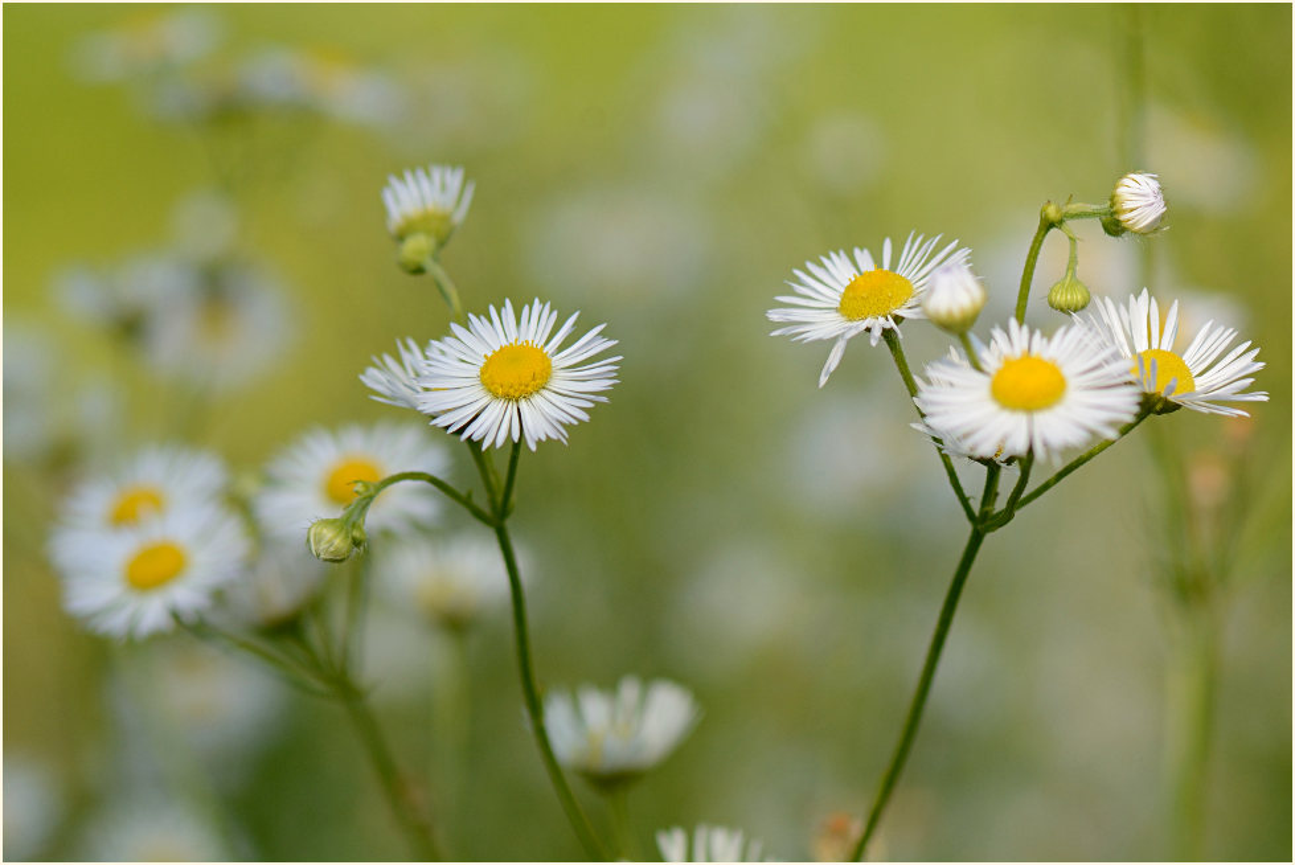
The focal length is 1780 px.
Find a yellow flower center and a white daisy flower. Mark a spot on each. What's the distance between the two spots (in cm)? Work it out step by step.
Yellow flower center: pixel (875, 295), depth ≈ 15.4 cm
White daisy flower: pixel (1028, 394), depth ≈ 14.2 cm
Difference in the image plane ≈ 1.4 cm
Depth difference = 15.4 − 14.2 = 1.2 cm
Straight-line distance = √(difference in the image plane² + depth difference²) = √(1.4² + 1.2²) = 1.8 cm
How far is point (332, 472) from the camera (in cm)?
19.2
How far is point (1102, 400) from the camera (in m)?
0.142
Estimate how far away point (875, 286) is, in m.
0.155
